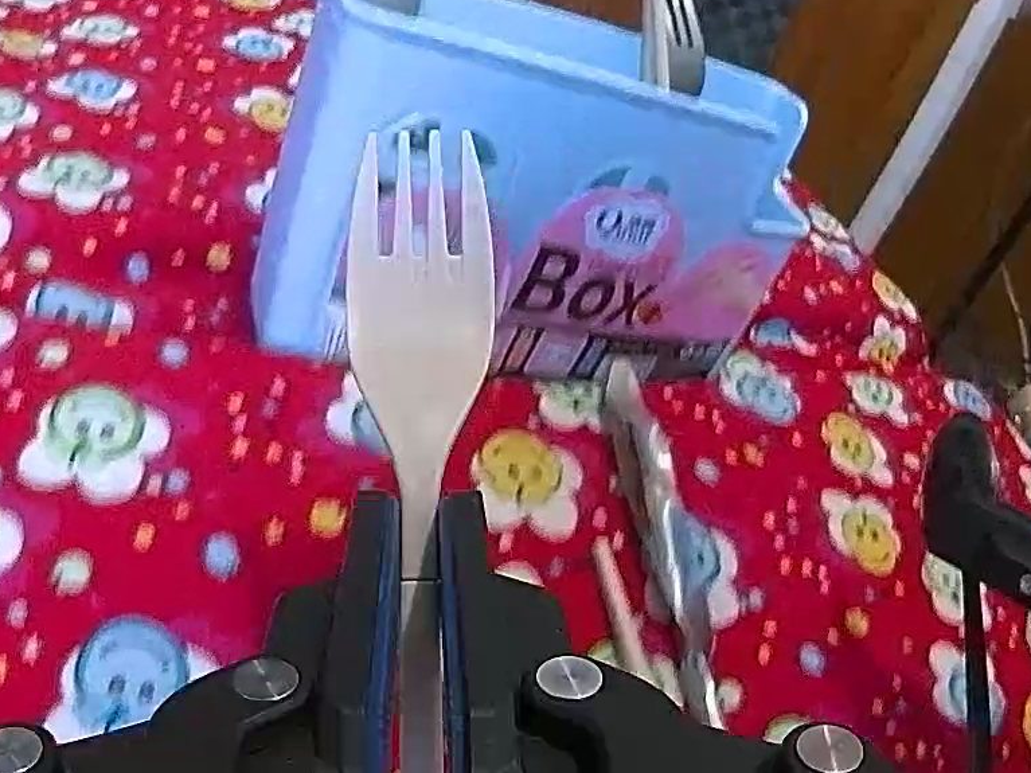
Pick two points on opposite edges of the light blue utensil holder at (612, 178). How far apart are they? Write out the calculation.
True size ≈ 12.7 cm
Opposite edges: (509, 371), (573, 14)
Apparent size = sqrt((573 - 509)^2 + (371 - 14)^2) = 363 px
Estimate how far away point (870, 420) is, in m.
0.324
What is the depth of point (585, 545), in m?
0.227
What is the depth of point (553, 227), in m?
0.247
